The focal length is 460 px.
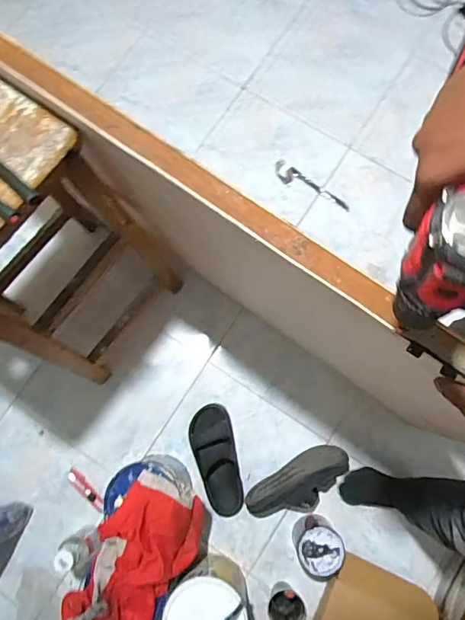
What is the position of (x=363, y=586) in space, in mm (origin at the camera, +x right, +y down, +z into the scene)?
(321, 675, 1134)

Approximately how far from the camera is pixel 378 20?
5.036 ft

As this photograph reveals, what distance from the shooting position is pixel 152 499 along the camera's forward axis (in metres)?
1.04

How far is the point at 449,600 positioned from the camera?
42.95 inches

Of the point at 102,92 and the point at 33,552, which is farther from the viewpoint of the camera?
the point at 102,92

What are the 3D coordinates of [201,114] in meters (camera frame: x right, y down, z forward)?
(-0.098, -0.619, 1.468)

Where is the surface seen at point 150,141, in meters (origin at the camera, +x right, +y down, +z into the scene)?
(-0.099, -0.204, 0.561)

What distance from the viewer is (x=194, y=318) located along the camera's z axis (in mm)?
1342

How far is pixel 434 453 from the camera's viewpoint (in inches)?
46.08

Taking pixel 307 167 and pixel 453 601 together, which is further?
pixel 307 167

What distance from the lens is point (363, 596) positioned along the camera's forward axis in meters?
1.12

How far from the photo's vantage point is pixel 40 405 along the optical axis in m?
1.29

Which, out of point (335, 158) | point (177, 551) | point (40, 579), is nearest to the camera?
point (177, 551)

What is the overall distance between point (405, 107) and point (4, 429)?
5.016ft

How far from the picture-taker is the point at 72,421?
1291 millimetres

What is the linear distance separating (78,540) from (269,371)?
647 millimetres

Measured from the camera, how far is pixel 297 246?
0.53m

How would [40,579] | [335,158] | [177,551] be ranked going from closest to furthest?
[177,551], [40,579], [335,158]

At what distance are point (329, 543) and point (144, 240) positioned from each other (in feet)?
2.71

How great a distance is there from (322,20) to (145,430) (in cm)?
141.3

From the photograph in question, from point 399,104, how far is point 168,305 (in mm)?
959

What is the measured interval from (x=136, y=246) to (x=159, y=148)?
515 mm
